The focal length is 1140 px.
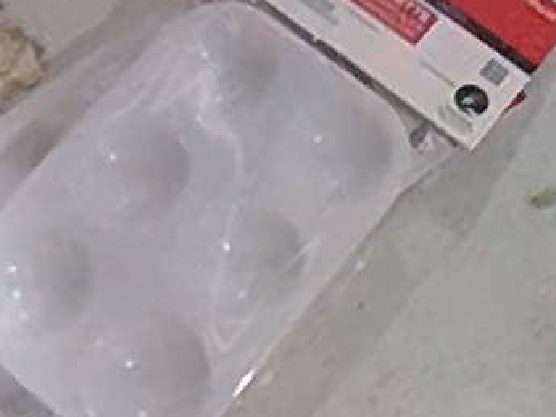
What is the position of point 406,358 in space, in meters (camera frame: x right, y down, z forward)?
(0.038, 0.043, 0.331)

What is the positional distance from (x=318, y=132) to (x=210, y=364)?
0.237 feet

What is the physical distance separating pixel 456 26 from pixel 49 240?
137mm

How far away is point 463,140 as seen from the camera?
0.34 m

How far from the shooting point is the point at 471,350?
1.086ft

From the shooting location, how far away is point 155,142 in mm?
335

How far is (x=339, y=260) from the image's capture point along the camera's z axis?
1.066 ft

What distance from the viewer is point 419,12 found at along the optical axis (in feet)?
1.15

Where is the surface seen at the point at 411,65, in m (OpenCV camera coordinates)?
(0.041, -0.044, 0.342)

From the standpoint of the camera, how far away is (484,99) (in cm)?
34.0

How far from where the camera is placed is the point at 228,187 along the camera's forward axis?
332mm

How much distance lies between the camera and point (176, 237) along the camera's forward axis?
12.99 inches

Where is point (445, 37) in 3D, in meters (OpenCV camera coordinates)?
(0.052, -0.053, 0.345)

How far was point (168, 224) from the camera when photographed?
1.086 ft
